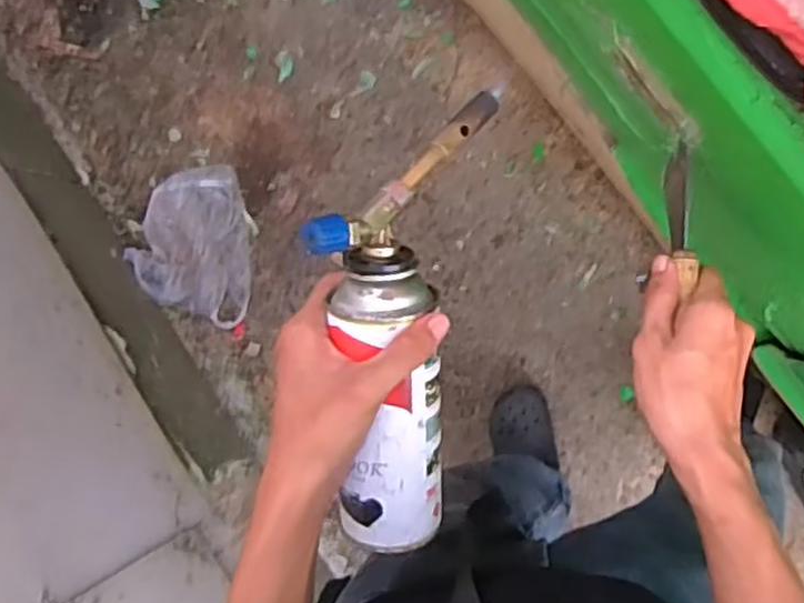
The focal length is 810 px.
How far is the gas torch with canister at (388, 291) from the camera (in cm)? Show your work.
Edges: (477, 92), (411, 550)
Physical size ≈ 26.9 cm
Size in pixels = √((477 − 411)² + (550 − 92)²) = 463 px
Depth = focal length × physical size / size in pixels = 810 × 26.9 / 463 = 47.1 cm
